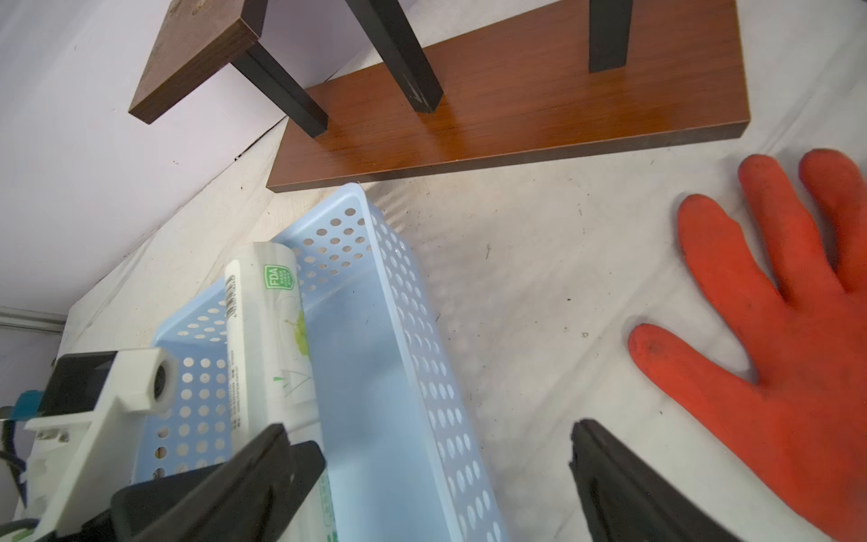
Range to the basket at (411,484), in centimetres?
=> 22.1
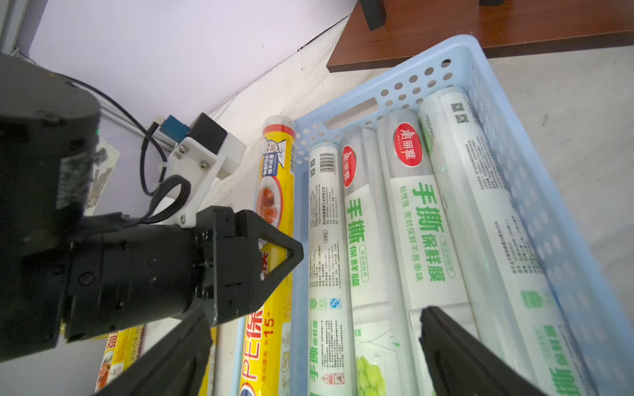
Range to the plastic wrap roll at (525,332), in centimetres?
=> 13.7
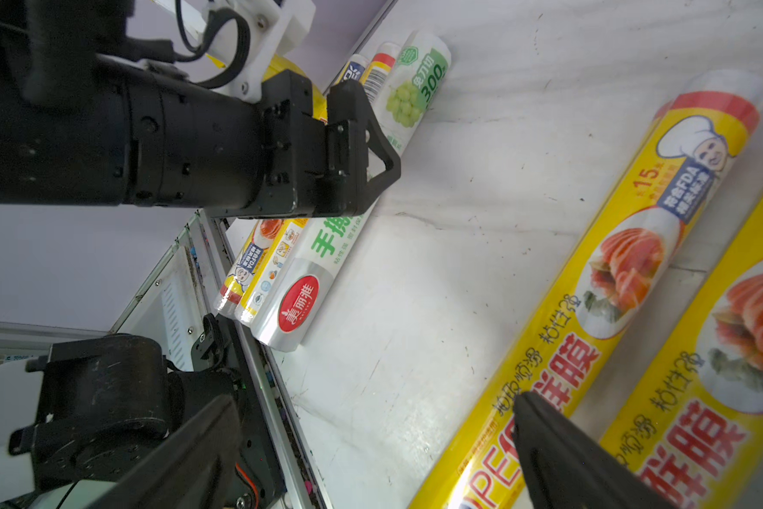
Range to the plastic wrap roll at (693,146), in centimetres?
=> 14.7
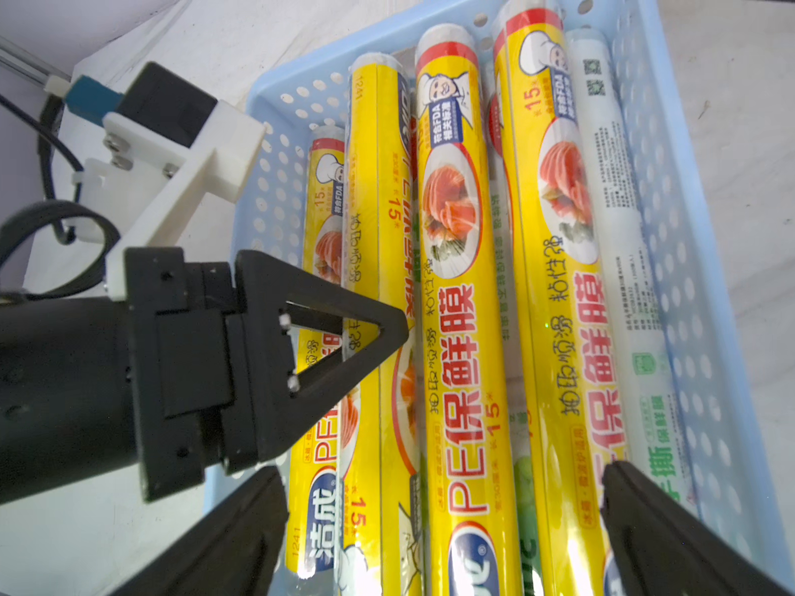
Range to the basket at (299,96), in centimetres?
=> 25.2
